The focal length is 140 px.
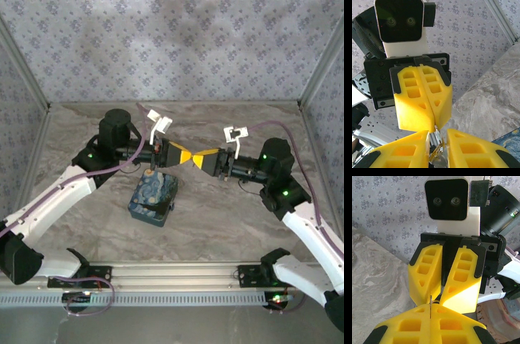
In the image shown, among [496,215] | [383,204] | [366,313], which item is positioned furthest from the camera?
[383,204]

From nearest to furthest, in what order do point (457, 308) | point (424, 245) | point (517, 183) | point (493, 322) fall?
point (457, 308) → point (424, 245) → point (517, 183) → point (493, 322)

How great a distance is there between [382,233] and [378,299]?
363mm

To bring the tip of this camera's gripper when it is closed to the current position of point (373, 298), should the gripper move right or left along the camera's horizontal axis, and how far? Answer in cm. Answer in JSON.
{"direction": "left", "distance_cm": 21.1}

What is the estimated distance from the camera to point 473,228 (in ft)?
0.529

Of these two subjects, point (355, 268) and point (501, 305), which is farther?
point (501, 305)

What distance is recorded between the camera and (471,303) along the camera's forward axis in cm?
11.4

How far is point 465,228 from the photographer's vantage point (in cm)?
16.3

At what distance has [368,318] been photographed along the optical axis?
0.408m

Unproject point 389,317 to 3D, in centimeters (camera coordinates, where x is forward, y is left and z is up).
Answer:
(45.6, 15.9, -19.7)

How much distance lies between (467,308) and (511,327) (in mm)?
740

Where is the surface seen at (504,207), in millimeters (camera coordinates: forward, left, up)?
(194, -95, 72)

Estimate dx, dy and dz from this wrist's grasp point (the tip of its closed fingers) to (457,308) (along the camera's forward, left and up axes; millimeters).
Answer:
(15, -21, -3)

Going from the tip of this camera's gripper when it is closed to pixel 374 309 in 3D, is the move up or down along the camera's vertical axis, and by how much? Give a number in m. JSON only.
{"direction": "down", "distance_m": 0.129}

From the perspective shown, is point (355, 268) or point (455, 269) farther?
point (355, 268)

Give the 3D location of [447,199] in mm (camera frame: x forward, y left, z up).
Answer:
(139, -11, 61)

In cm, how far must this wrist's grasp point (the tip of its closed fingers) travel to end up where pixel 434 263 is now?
4.6

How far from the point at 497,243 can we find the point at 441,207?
0.075m

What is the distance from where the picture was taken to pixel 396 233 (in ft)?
2.270

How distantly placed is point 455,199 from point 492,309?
30.35 inches

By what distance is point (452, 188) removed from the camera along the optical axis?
12.9 cm

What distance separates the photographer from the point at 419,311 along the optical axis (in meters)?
0.080

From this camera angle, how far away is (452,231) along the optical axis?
0.171 meters

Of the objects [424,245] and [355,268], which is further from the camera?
[355,268]

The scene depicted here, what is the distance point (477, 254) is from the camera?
13.0 centimetres

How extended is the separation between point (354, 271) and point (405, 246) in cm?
30.7

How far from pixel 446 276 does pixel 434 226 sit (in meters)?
0.519
